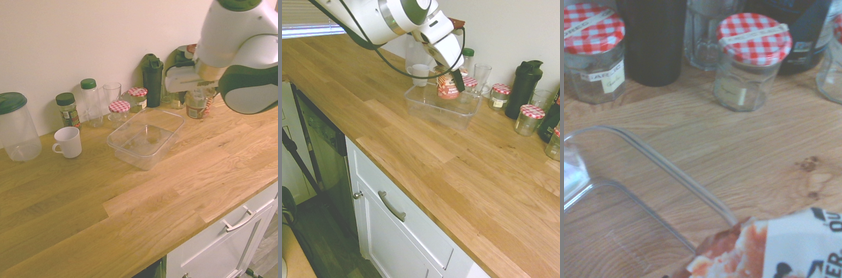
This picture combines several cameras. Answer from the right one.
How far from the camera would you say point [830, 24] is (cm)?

About 43.4 centimeters

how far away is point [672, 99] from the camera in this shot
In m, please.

About 0.446 meters

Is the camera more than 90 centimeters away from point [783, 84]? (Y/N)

N

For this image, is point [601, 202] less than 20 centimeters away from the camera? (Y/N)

N

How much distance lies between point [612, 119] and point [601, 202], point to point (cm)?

About 11.0 centimeters

